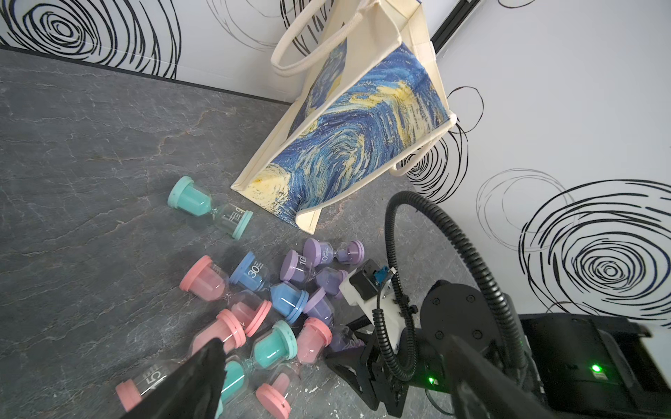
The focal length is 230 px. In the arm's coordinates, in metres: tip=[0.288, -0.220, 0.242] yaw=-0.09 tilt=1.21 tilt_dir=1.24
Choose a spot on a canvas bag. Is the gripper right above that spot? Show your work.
Canvas bag: at (369, 114)
Going straight down, the gripper lands at: (214, 386)
Gap right in the picture ~ 0.068 m
Gap up in the picture ~ 0.256 m
Picture right, in the arm's axes = (cos(yaw), sin(yaw)) = (cos(-0.09), sin(-0.09)) = (0.996, -0.090)
Picture up, in the arm's axes = (-sin(yaw), cos(yaw)) = (0.090, 0.996)
Move = gap right * picture right + gap up * picture up = 0.068 * (0.996, -0.090) + 0.256 * (0.090, 0.996) = (0.091, 0.249) m
Goal = tip + move = (0.288, -0.220) + (0.091, 0.249) = (0.379, 0.029) m
Distance to move = sqrt(0.091**2 + 0.249**2) = 0.265 m
Lined up (within 0.02 m)? 0.265 >= 0.02, so no
